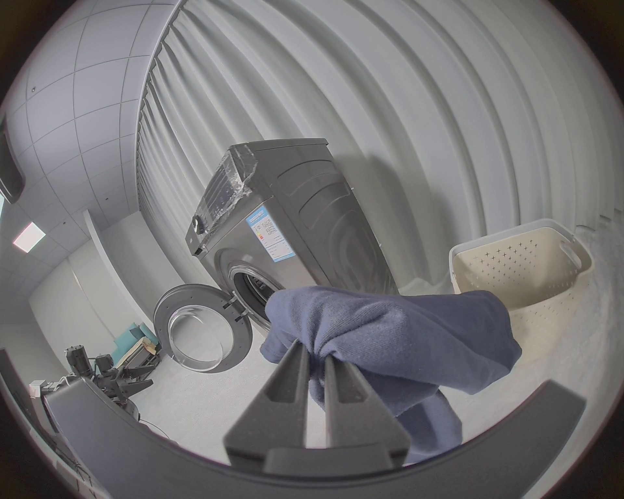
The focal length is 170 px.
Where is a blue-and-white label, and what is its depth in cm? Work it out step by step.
Position in the image: (261, 222)
Edge pixels: (254, 212), (284, 258)
Size in the image = sqrt((284 - 254)^2 + (258 - 212)^2) = 55 px
Physical size ≈ 10.9 cm
Distance = focal length * physical size / size in the image = 170 * 10.9 / 55 = 33.7 cm
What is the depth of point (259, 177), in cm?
28.4
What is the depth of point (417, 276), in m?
0.835
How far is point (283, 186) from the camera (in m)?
0.325
